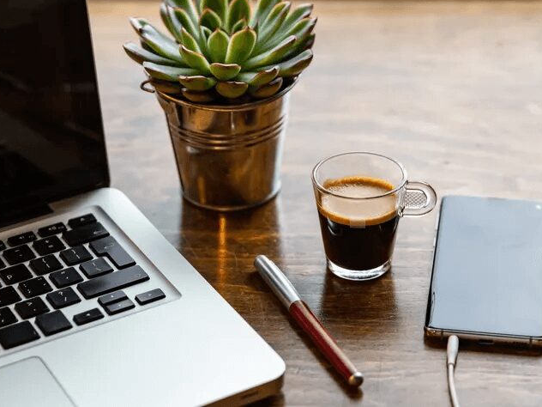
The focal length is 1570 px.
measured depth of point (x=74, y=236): 99 centimetres.
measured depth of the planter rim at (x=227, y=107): 101 centimetres.
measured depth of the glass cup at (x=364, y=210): 99 centimetres.
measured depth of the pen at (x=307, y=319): 97 centimetres.
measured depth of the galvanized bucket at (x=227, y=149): 103 centimetres.
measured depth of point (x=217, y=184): 106 centimetres.
